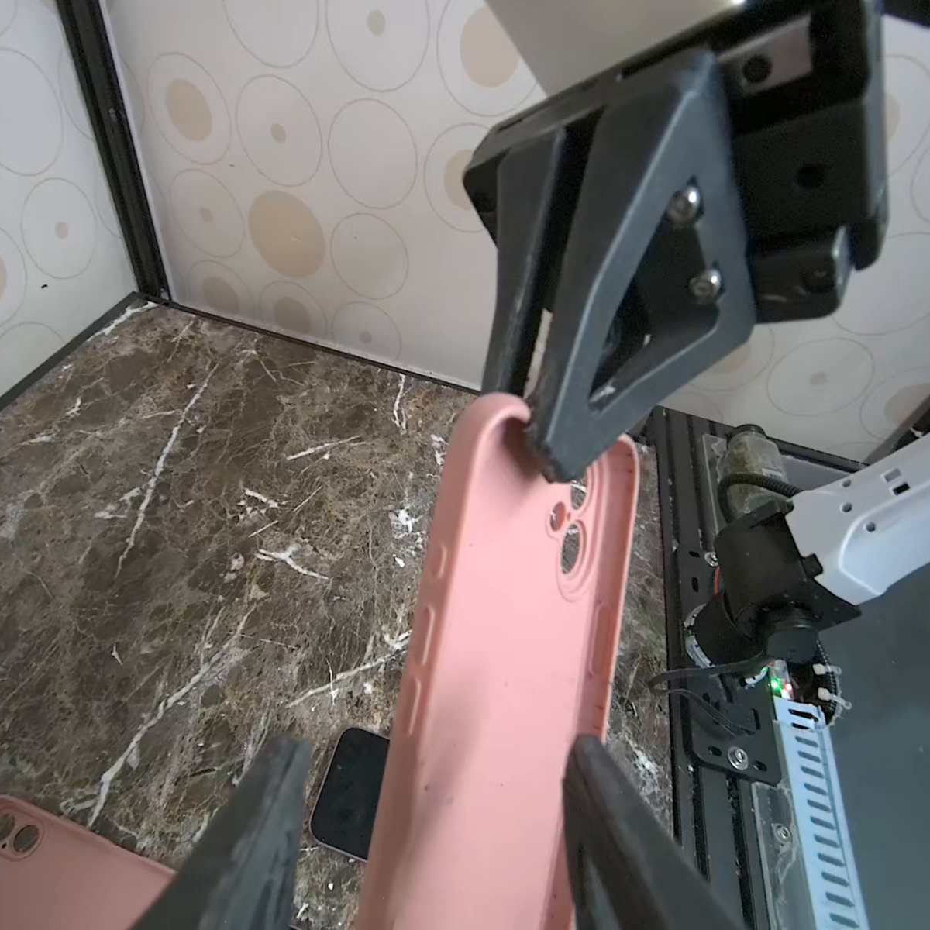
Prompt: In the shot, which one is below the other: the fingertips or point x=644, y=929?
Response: Point x=644, y=929

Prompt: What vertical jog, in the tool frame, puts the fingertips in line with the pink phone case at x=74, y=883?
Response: 10.5 inches down

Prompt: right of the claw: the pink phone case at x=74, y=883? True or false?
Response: False

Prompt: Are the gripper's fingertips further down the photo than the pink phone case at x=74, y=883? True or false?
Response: False

